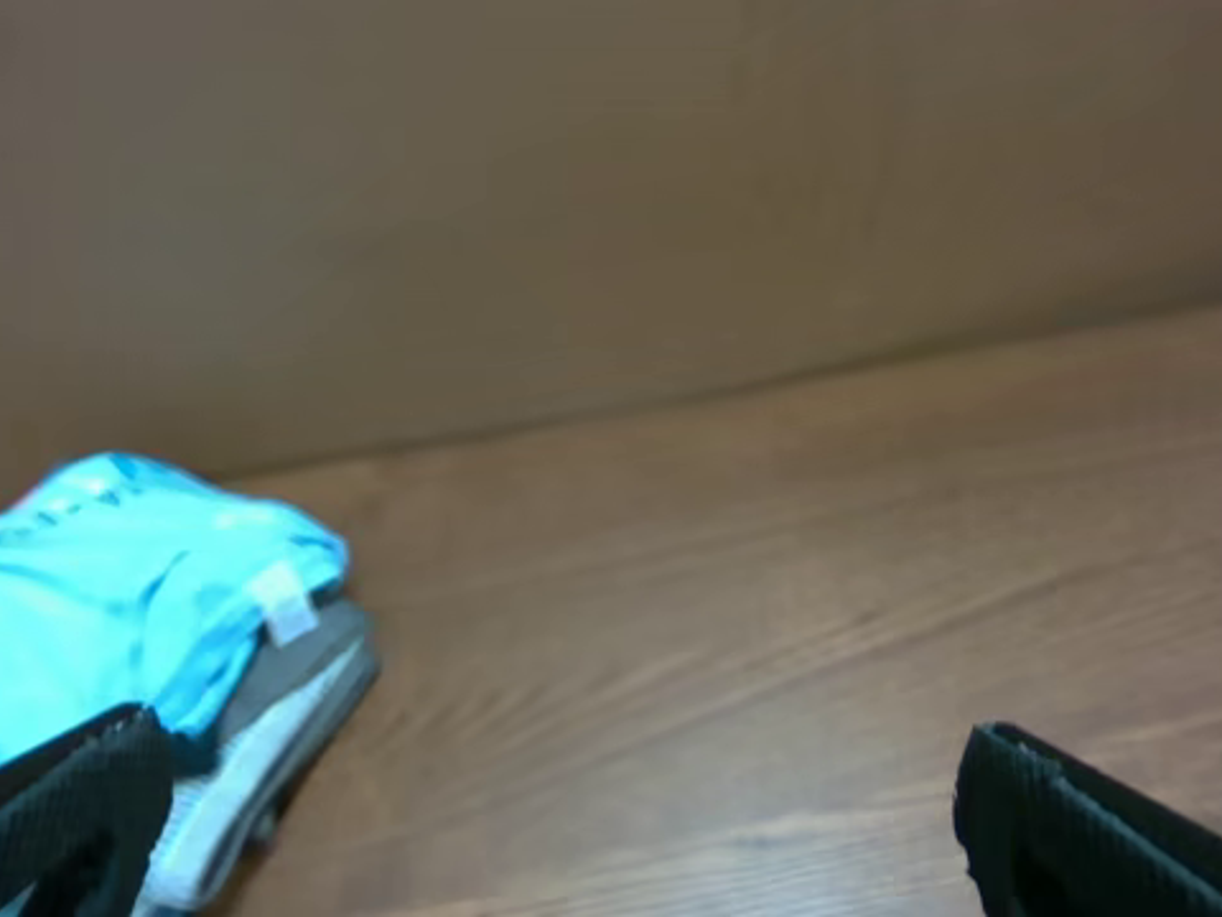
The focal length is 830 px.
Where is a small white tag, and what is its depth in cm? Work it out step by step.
Pixel: (276, 587)
Opposite edges: (266, 568), (300, 636)
Span in the image = sqrt((300 - 266)**2 + (636 - 568)**2) = 76 px
Physical span ~ 4.7 cm
Distance from the camera = focal length * physical span / span in the image = 830 * 4.7 / 76 = 51.3 cm
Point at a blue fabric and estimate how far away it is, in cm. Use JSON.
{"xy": [67, 610], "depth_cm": 42.4}
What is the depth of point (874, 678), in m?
0.537
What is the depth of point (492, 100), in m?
0.515
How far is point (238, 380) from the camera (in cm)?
63.9
